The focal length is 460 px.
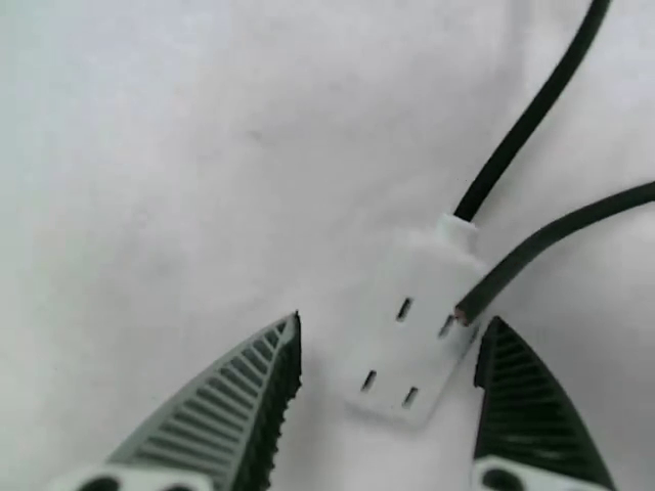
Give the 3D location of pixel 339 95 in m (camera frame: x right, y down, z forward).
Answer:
(0.004, -0.046, 0.140)

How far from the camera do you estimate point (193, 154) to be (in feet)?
0.492

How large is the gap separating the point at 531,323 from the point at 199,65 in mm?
130

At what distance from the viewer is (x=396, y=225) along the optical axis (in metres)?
0.143

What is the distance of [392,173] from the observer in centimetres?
14.2

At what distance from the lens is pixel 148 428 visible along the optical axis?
0.087 metres

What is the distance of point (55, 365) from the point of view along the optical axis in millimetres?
170

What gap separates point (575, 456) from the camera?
8.1 centimetres

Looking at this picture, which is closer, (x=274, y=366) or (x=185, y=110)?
(x=274, y=366)

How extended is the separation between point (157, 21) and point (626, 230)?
15.4 centimetres

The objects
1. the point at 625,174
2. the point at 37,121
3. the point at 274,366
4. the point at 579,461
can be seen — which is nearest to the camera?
the point at 579,461

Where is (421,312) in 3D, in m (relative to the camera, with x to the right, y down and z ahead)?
(0.028, 0.019, 0.136)

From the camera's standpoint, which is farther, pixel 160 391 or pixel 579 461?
pixel 160 391

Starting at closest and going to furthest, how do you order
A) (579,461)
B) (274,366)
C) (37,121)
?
(579,461)
(274,366)
(37,121)

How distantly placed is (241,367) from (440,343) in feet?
0.204

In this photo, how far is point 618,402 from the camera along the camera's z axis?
140 millimetres

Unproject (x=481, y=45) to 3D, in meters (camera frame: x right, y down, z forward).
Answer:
(0.044, -0.058, 0.133)

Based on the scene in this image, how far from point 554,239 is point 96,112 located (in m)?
0.146

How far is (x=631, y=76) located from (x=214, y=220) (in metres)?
0.130

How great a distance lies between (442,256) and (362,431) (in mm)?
66

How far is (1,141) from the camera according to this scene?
0.159 metres

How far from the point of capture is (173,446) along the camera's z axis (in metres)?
0.083

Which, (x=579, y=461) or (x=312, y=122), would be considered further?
(x=312, y=122)
